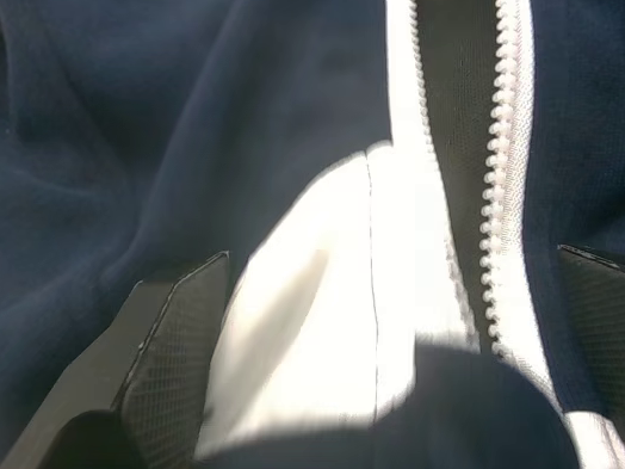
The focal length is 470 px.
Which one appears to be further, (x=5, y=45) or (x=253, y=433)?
(x=5, y=45)

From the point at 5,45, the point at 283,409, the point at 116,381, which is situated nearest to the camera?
the point at 116,381

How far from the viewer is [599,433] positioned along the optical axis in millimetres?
77

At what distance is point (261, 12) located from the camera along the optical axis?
0.117m

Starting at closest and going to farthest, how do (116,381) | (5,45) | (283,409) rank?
(116,381)
(283,409)
(5,45)

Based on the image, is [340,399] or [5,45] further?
[5,45]

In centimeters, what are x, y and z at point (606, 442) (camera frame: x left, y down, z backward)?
(-5.0, 3.5, -7.6)

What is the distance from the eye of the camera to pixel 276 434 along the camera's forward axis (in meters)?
0.081

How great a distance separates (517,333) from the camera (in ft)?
0.288

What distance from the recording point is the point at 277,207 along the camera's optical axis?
10.8 cm

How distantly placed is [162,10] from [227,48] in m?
0.025

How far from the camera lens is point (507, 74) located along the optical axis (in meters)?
0.100

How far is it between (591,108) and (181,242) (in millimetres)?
92

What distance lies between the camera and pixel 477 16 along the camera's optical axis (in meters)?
0.107

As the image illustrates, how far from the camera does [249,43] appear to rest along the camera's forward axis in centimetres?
11.4

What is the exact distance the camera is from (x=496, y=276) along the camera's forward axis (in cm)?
9.3

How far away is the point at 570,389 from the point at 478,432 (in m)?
0.021

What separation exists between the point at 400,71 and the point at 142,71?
6.2cm

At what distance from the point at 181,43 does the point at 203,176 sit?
0.123 feet

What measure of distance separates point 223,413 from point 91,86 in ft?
0.267

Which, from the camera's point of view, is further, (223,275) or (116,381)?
(223,275)

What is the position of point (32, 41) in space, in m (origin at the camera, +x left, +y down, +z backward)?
(0.066, -0.046, -0.113)

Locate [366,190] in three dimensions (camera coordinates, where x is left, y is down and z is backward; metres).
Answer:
(-0.012, -0.010, -0.104)
